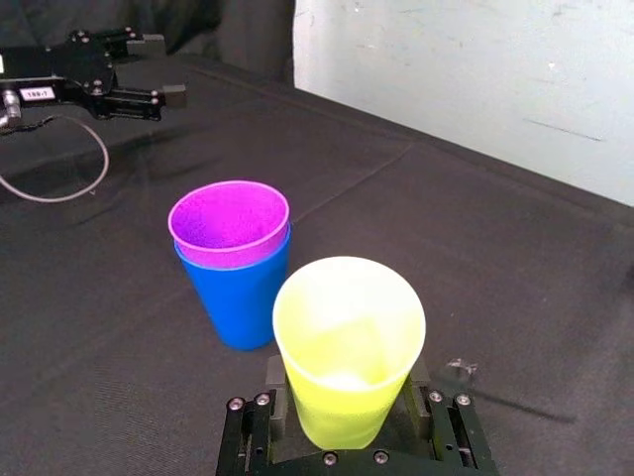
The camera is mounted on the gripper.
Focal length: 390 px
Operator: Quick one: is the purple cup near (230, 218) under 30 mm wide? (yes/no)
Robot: no
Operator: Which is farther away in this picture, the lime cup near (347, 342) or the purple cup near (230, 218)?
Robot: the purple cup
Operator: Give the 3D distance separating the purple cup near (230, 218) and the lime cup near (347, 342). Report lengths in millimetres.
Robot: 108 mm
